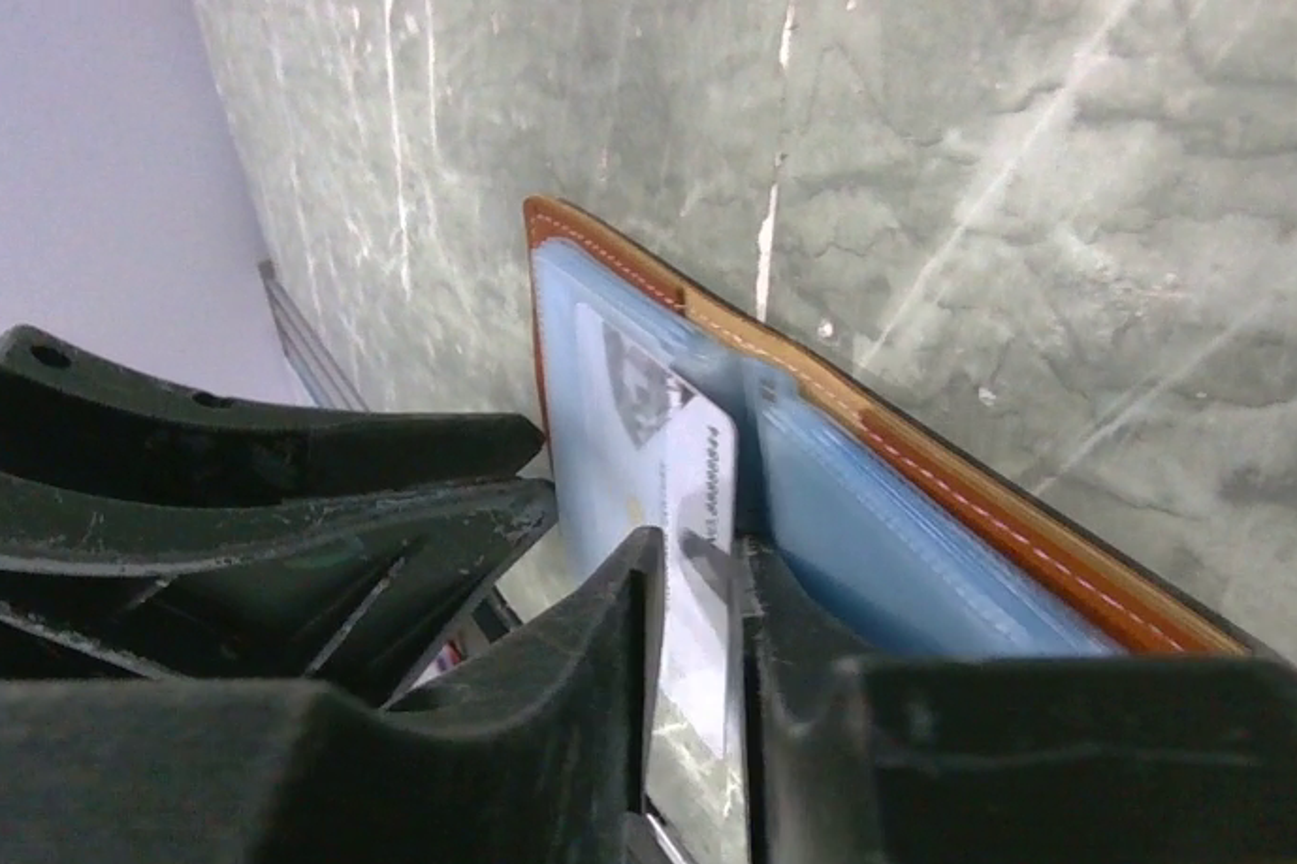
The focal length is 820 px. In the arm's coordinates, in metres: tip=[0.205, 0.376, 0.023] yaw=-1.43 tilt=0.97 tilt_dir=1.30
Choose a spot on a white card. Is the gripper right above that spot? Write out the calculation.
White card: at (659, 443)
Going straight down, the gripper lands at: (709, 546)
Gap right in the image: about -0.015 m
Gap up in the image: about 0.014 m
Image right, in the arm's axes = (cos(yaw), sin(yaw)) = (cos(-1.43), sin(-1.43)) = (0.140, -0.990)
Image up, in the arm's axes = (-sin(yaw), cos(yaw)) = (0.990, 0.140)
Move = gap right * image right + gap up * image up = -0.015 * (0.140, -0.990) + 0.014 * (0.990, 0.140) = (0.012, 0.017) m
Goal = tip + move = (0.205, 0.376) + (0.012, 0.017) = (0.217, 0.393) m
Distance to move = sqrt(0.012^2 + 0.017^2) = 0.021 m
Lined up (within 0.02 m)? 0.021 >= 0.02, so no
